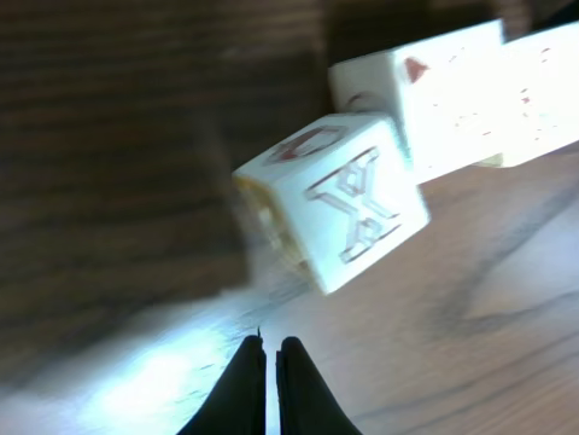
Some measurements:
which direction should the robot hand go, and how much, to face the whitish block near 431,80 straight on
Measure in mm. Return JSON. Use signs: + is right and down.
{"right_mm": 36, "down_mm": -62}
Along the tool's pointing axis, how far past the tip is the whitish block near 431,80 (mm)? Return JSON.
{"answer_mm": 21}
